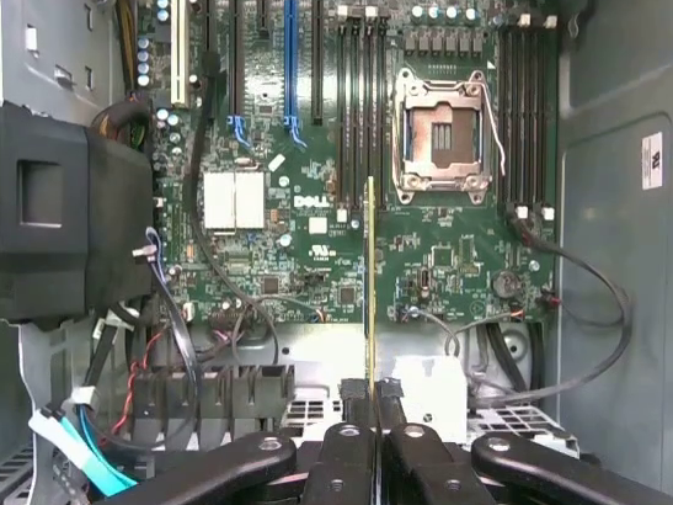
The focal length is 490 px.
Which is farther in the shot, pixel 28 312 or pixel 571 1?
pixel 571 1

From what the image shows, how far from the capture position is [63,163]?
0.241 meters

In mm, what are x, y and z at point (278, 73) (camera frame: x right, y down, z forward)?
(-44, -136, 368)

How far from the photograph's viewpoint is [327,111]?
36.9cm

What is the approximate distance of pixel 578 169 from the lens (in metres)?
0.349

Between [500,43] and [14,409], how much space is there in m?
0.449

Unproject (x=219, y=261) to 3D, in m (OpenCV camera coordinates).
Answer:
(-0.089, 0.007, 0.372)

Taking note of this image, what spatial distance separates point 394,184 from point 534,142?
114mm

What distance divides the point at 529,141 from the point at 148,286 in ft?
0.997

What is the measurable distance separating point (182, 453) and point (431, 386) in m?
0.156

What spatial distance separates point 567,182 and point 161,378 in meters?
0.320

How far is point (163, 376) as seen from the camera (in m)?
0.306

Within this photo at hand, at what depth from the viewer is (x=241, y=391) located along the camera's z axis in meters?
0.303

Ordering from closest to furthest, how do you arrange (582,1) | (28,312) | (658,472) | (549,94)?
(28,312)
(658,472)
(582,1)
(549,94)

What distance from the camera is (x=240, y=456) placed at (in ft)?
0.315

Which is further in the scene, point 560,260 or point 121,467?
point 560,260

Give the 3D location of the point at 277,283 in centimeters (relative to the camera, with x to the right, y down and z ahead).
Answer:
(-4.5, 2.4, 37.4)

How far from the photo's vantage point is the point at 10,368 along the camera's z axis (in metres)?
0.340

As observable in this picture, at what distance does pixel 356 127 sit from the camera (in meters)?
0.368

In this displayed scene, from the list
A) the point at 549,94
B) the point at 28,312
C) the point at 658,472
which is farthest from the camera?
the point at 549,94

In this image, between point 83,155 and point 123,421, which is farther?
point 123,421

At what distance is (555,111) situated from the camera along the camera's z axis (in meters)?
0.375

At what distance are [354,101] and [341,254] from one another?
0.117 meters
